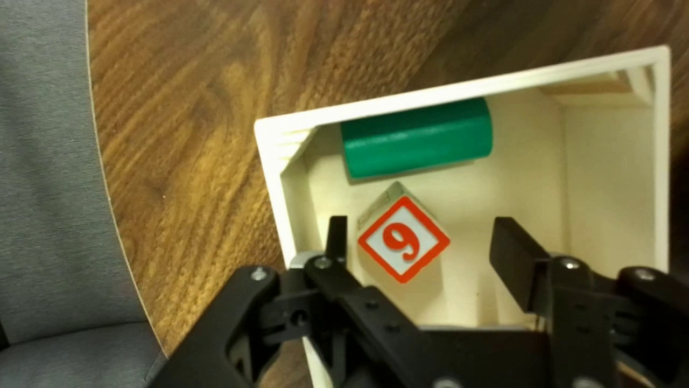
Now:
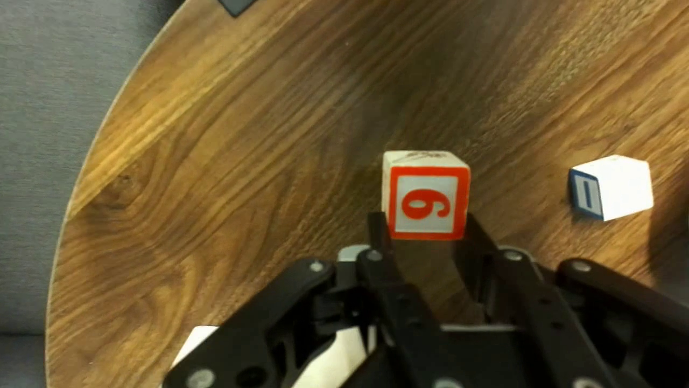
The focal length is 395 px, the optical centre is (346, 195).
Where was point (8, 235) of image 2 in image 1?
[84, 225]
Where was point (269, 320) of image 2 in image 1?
on the gripper
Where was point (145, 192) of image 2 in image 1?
out of view
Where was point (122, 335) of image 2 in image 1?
[192, 148]
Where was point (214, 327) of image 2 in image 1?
[309, 111]
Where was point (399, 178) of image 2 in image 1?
moved
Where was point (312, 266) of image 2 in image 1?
on the gripper
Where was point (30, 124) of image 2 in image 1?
[79, 107]
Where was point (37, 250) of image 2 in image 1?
[113, 235]
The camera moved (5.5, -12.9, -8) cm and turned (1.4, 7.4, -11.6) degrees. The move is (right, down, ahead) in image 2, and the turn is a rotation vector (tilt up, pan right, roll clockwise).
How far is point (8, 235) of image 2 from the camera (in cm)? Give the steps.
Match in image 1: (84, 225)
Lens distortion: small
Corrected for the turn = (84, 225) rotated by (-1.4, -7.4, 11.6) degrees = (1, 174)
Disparity in y = 174 - 235 = -61 px
Pixels from centre = 174 - 195 = -21 px
Depth = (focal length × move down - pixels from centre × move ahead) / disparity = (395 × (-12.9) - (-21) × (-8)) / (-61) = (-5095.5 - 168) / (-61) = -5263.5 / (-61) = 86.3 cm
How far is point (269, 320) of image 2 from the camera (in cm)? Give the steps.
Match in image 1: it moves with the camera, so can't triangulate
Estimated depth ≈ 9.5 cm
